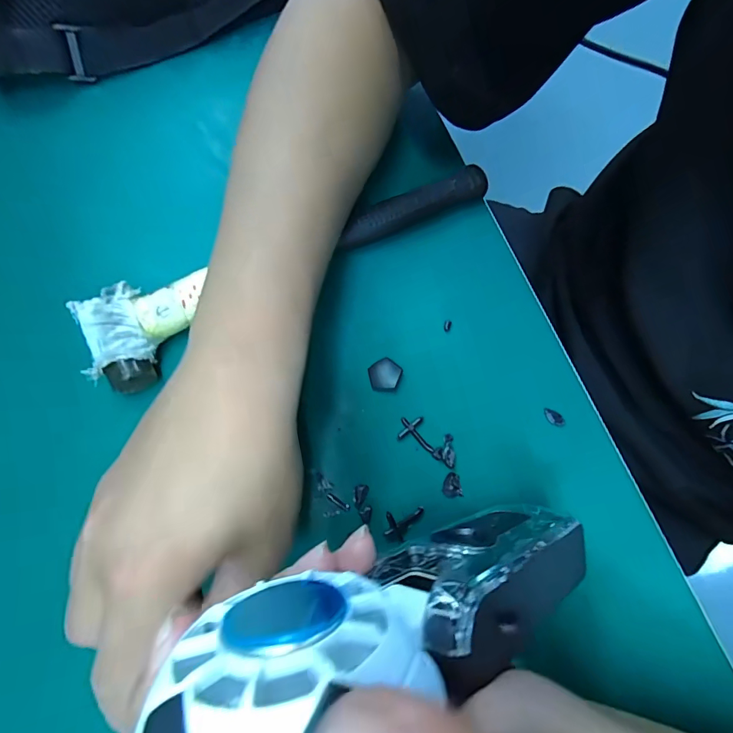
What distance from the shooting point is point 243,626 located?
0.296 ft

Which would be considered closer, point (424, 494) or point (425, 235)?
point (424, 494)

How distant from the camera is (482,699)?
103 mm

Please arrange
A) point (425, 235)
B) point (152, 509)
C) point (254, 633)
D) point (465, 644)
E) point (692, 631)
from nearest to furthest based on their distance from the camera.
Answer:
point (254, 633) → point (465, 644) → point (152, 509) → point (692, 631) → point (425, 235)

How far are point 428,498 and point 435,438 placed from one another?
0.107 feet

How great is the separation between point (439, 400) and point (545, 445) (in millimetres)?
63

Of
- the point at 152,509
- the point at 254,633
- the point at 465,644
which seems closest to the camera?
the point at 254,633

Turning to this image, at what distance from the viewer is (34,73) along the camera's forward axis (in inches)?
10.94

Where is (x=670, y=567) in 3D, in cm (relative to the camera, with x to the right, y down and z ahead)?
(15.3, 10.1, 20.6)

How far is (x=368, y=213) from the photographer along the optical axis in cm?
25.2

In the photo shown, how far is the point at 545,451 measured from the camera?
228mm

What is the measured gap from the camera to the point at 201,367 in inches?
6.64

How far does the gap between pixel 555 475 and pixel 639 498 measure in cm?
4.6

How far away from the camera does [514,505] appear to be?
0.216 metres

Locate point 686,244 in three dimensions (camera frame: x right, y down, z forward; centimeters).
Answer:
(17.5, -6.7, 22.4)

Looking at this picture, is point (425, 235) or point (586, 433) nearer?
point (586, 433)

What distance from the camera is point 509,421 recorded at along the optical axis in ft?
0.771

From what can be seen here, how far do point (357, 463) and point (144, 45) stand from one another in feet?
1.107

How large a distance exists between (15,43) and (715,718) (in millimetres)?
528

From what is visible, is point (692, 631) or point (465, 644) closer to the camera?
point (465, 644)

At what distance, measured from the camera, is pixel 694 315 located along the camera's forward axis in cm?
23.1

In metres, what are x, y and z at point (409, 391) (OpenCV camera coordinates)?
(0.025, 0.015, 0.237)

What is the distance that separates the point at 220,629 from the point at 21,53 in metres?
0.377
